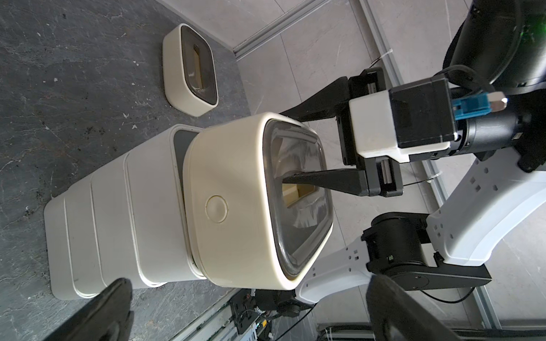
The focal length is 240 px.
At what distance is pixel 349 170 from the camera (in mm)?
202

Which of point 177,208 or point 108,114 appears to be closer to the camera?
point 177,208

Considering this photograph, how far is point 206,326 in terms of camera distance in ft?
1.516

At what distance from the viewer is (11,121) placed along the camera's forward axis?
273 millimetres

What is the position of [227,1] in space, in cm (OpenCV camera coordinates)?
(-14.2, -49.0, 71.5)

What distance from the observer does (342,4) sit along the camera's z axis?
2.657ft

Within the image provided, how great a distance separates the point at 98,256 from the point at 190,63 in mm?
431

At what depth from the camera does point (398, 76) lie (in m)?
0.734

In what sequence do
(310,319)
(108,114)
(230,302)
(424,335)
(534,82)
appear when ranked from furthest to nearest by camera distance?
(310,319), (230,302), (108,114), (534,82), (424,335)

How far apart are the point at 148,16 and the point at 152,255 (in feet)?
1.873

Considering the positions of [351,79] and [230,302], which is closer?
[351,79]

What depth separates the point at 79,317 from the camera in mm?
68

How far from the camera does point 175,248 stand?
182mm

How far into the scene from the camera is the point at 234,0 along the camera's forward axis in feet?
2.363

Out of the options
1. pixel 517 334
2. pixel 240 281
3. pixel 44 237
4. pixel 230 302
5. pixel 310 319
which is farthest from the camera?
pixel 310 319

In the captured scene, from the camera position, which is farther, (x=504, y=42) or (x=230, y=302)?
(x=230, y=302)

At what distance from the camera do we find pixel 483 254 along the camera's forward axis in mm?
349

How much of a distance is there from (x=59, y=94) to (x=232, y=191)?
0.361m

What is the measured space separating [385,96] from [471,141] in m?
0.117

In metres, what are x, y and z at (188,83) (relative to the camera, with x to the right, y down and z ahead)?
(-0.183, -0.176, 0.500)

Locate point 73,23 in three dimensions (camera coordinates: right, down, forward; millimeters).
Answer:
(-341, -235, 370)

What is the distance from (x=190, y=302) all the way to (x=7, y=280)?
268mm

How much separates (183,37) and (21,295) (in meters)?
0.509
